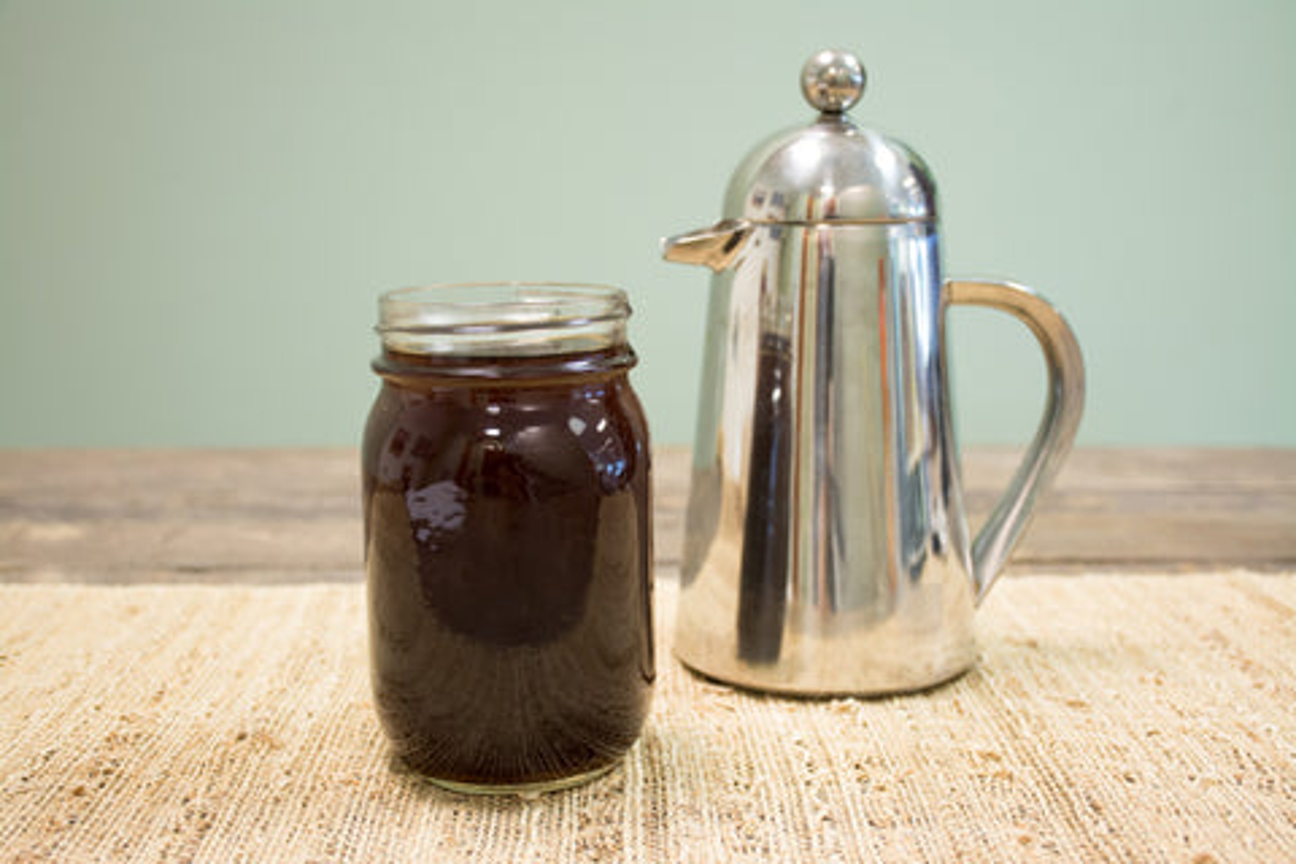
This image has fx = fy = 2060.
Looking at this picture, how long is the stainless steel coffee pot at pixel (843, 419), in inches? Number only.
8
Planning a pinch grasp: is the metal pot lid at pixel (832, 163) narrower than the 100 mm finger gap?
yep
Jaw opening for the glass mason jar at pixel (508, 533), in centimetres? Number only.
7
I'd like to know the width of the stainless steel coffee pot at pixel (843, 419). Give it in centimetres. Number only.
12
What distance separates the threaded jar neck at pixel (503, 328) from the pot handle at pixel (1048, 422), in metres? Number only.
0.21
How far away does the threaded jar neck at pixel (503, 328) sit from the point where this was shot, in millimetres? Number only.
539
